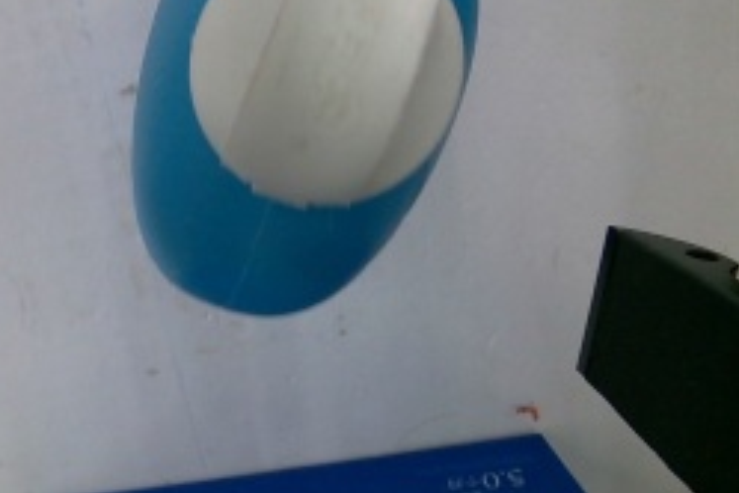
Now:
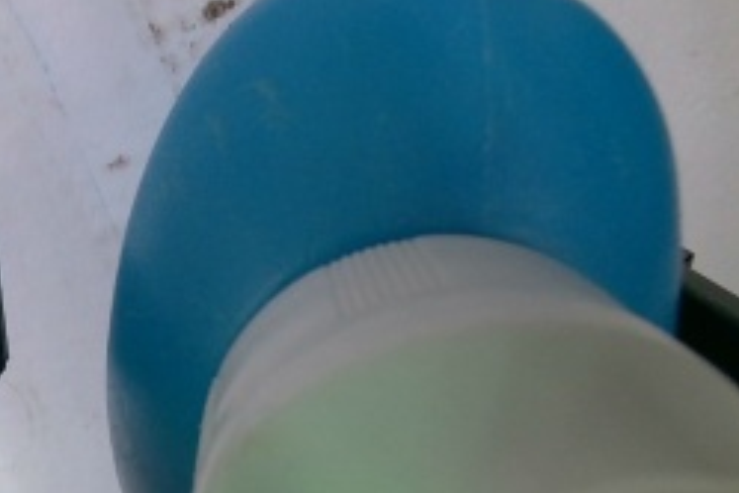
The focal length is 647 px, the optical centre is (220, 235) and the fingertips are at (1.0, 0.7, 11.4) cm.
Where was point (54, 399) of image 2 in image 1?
[46, 294]
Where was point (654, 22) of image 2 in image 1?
[573, 24]
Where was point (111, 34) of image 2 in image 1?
out of view
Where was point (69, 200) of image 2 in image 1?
[84, 117]
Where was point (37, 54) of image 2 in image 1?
out of view
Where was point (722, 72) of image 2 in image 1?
[626, 72]
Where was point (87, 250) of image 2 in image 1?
[94, 162]
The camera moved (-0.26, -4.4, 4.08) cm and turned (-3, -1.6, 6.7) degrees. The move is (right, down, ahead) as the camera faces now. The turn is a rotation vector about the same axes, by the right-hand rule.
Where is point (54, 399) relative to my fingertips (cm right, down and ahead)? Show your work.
Same point in image 1: (46, 294)
Lens distortion: small
With the camera's turn undone = (46, 294) rotated by (3, 1.6, -6.7) degrees = (72, 278)
Parallax in y = 278 − 399 = -121 px
Pixels from centre = 278 − 235 = 43 px
Depth = (focal length × move down − pixels from centre × move ahead) / parallax = (647 × (-4.4) − 43 × 4.08) / (-121) = (-2846.8 − 175.44) / (-121) = -3022.24 / (-121) = 25.0 cm
Right of the camera = (x − centre x) × depth / focal length = (54 − 220) × 25.0 / 647 = -6.4 cm
Down from the camera = (y − centre y) × depth / focal length = (399 − 235) × 25.0 / 647 = 6.3 cm
From the fingertips = (right, down, depth) − fingertips = (-6.4, 6.3, 25.0) − (1.0, 0.7, 11.4) = (-7.4, 5.6, 13.6) cm
Between the fingers? no
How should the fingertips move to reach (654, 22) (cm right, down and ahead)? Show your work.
Same point in image 1: (573, 24)
Lens distortion: small
With the camera's turn undone = (573, 24) rotated by (3, 1.6, -6.7) degrees = (574, -60)
Parallax in y = -60 − 22 = -82 px
Pixels from centre = -60 − 235 = -295 px
Depth = (focal length × move down − pixels from centre × move ahead) / parallax = (647 × (-4.4) − (-295) × 4.08) / (-82) = (-2846.8 − (-1203.6)) / (-82) = -1643.2 / (-82) = 20.0 cm
Right of the camera ≈ 13.6 cm
Down from the camera ≈ -6.7 cm
From the fingertips = (right, down, depth) − fingertips = (13.6, -6.7, 20.0) − (1.0, 0.7, 11.4) = (12.6, -7.4, 8.6) cm
Between the fingers? no
